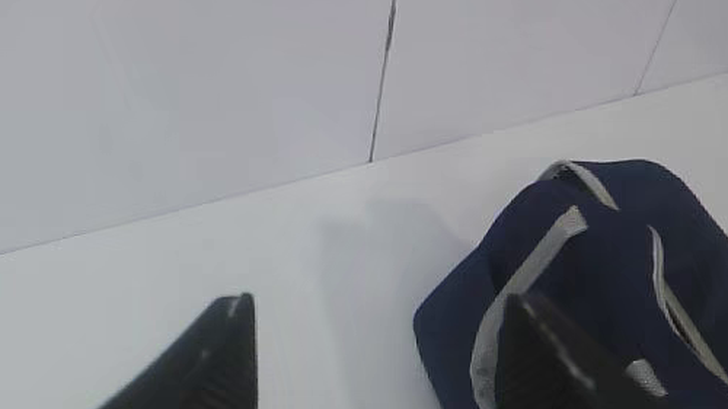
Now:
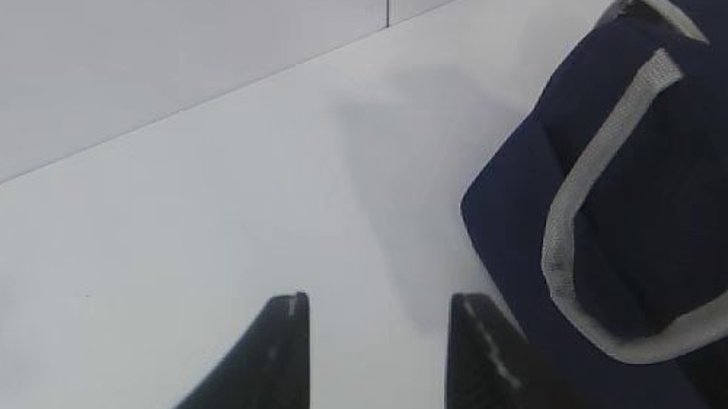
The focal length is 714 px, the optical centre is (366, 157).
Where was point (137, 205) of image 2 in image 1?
[131, 284]
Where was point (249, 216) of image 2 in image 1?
hidden
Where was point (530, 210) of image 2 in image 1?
[469, 325]
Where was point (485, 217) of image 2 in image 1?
[431, 329]
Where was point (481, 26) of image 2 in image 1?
[450, 172]
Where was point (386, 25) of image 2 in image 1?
[369, 160]
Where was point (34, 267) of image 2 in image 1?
[32, 326]
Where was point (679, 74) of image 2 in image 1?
[584, 226]
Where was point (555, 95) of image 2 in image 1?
[497, 232]
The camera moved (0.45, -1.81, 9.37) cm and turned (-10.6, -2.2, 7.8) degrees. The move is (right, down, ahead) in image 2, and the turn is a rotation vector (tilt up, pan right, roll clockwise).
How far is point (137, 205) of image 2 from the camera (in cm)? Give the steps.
Same point in image 1: (131, 284)
Lens distortion: small
Corrected for the turn = (131, 284) rotated by (10.6, 2.2, -7.8) degrees = (175, 178)
Parallax in x = 175 - 137 = 38 px
Pixels from centre = 175 - 366 = -191 px
Depth = (focal length * move right - pixels from centre * move ahead) / parallax = (714 * 0.45 - (-191) * 9.37) / 38 = (321.3 - (-1789.67)) / 38 = 2110.97 / 38 = 55.6 cm
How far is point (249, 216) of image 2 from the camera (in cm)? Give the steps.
Same point in image 1: hidden, so can't triangulate
Depth: about 54.6 cm
